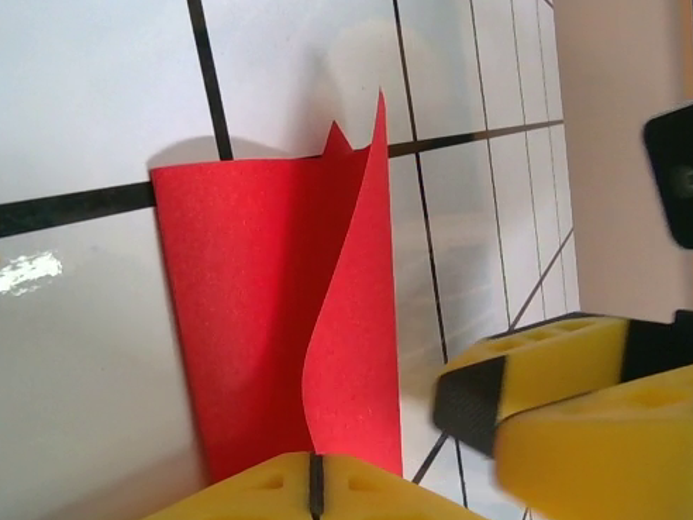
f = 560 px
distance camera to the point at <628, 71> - 570 mm
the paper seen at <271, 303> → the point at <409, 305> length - 77 mm
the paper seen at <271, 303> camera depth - 108 mm
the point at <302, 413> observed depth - 111 mm
